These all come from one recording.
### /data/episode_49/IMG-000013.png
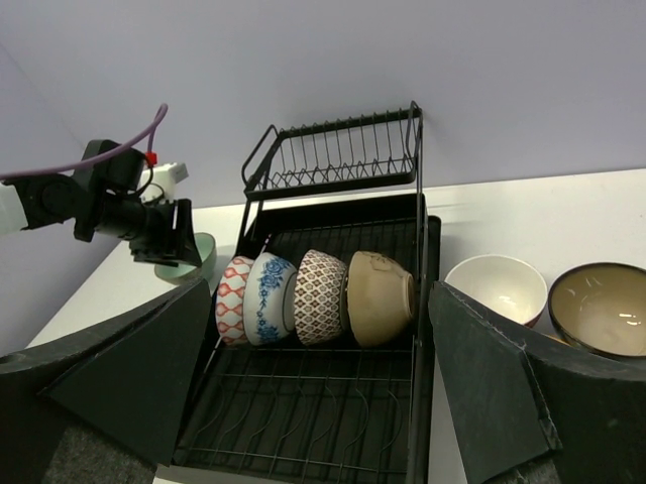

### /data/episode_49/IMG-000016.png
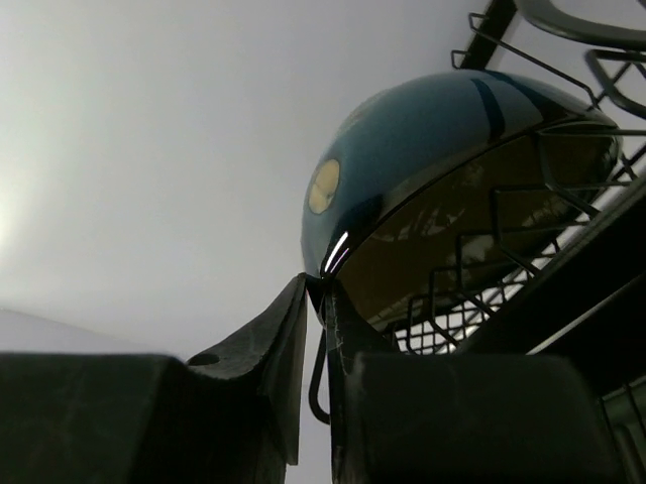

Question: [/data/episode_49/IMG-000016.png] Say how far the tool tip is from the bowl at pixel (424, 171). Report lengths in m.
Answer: 0.063 m

